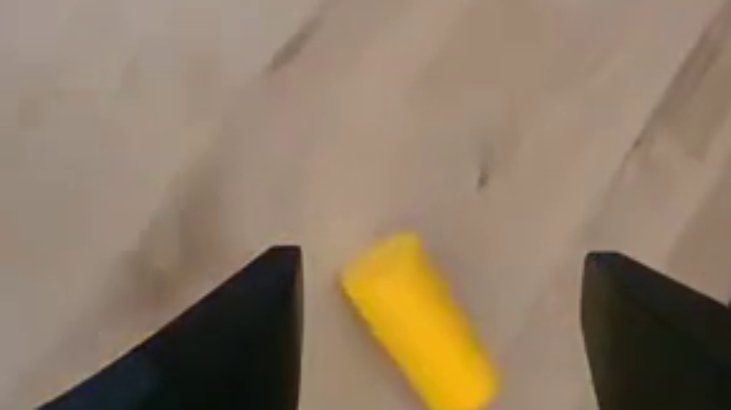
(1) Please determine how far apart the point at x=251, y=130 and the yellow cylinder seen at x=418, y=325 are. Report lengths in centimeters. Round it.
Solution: Around 9 centimeters.
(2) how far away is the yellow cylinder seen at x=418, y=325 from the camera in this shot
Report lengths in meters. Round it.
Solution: It's 0.28 meters away.
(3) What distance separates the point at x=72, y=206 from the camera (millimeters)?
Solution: It's roughly 251 millimeters from the lens.
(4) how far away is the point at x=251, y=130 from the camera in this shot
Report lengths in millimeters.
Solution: That's 272 millimeters.
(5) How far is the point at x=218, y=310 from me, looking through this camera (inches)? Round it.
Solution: It's roughly 3 inches from the lens.
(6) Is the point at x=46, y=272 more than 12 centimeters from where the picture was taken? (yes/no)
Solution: Yes.
